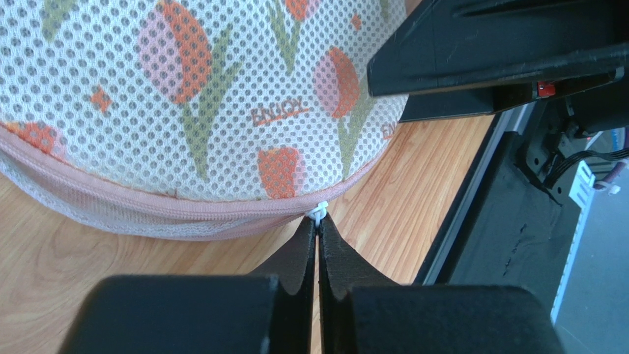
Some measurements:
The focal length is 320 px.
the spot at (57,271) distance from lens: 0.13 meters.
straight-line distance the spot at (195,161) to the spot at (63,181): 0.05 meters.
the spot at (379,265) rearward offset from the spot at (195,161): 0.07 meters.
